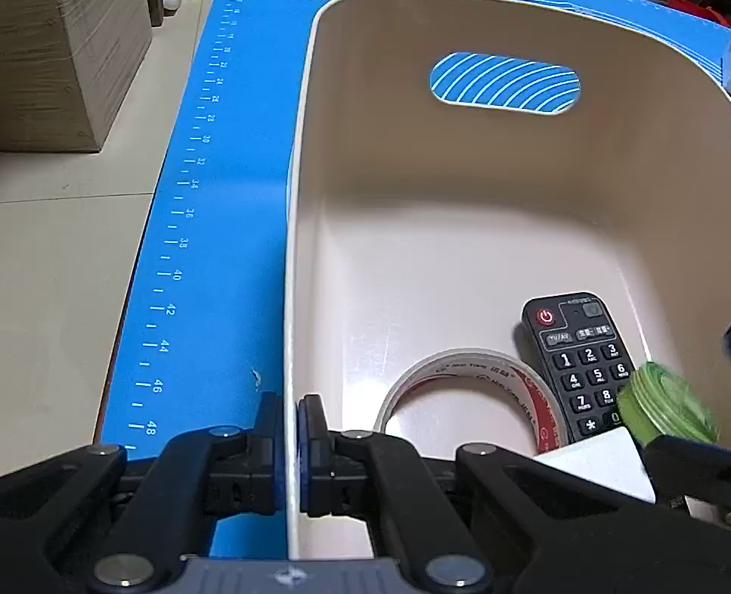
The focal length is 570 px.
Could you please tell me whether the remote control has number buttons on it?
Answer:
Yes, it does.
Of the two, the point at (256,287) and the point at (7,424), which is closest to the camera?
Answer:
The point at (256,287) is closer.
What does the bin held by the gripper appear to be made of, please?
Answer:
It appears to be made of smooth, hard plastic.
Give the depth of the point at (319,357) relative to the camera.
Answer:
Its depth is about 9.5 in.
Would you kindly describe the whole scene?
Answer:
A black gripper is closed around the rim of a beige bin that sits on a blue mat with white markings. Inside the bin are a black remote control, a roll of tape, a green item and a white object. A pale tiled floor and a brown box can be seen off to the left.
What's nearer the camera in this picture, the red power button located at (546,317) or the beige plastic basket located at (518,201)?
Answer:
The red power button is closest.
